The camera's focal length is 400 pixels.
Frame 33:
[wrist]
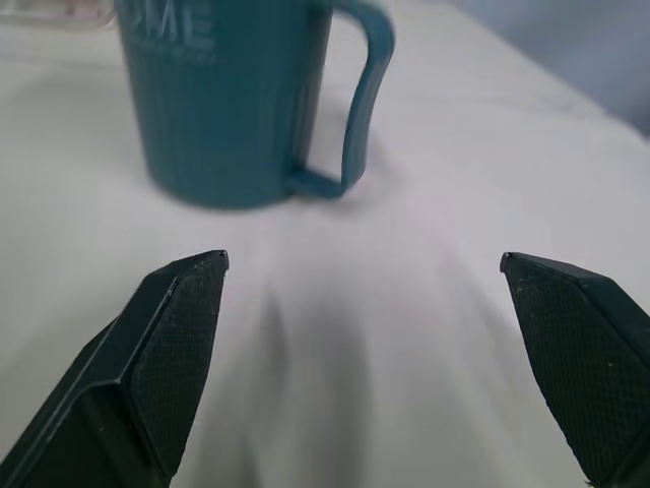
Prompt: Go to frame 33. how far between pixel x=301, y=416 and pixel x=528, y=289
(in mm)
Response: Around 71 millimeters.

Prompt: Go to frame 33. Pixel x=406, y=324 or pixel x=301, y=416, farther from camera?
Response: Probably pixel x=406, y=324.

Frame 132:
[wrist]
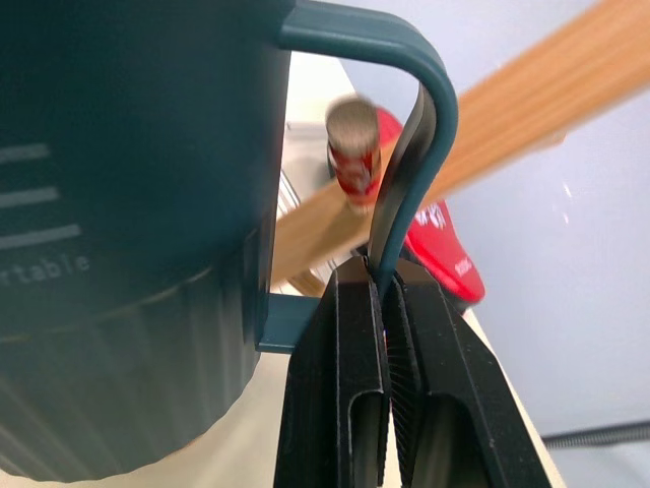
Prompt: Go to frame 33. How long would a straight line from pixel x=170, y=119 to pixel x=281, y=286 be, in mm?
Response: About 76 millimeters, straight-line.

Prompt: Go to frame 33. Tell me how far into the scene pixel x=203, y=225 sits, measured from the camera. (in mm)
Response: Looks like 172 millimeters.

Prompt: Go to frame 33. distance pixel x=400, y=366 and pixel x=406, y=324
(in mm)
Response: Roughly 18 millimeters in a straight line.

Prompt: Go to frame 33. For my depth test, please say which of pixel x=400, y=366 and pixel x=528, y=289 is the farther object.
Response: I'd go with pixel x=400, y=366.

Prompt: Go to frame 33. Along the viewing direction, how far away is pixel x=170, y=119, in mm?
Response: Its depth is about 152 millimeters.

